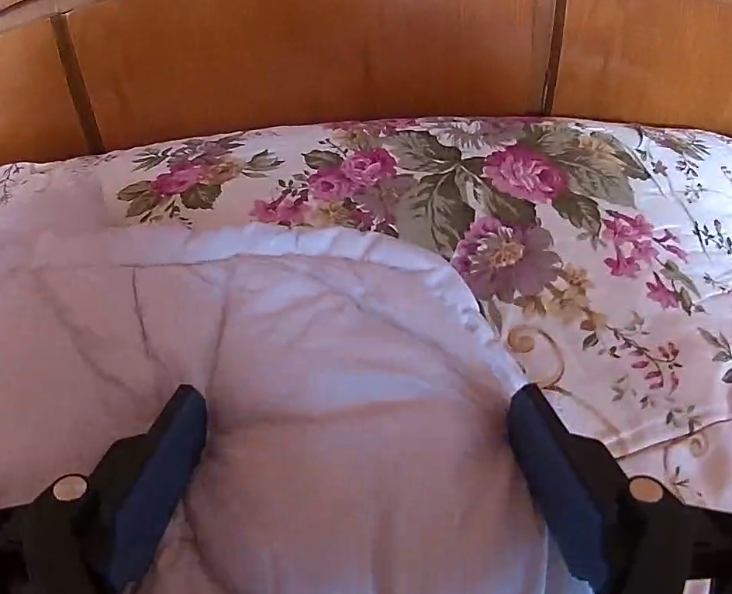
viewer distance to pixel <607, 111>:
37.5 centimeters
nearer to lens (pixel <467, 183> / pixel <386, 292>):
pixel <386, 292>
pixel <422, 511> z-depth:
10.4 centimeters
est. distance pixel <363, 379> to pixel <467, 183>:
18.0 centimeters
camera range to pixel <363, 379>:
12.9 centimeters
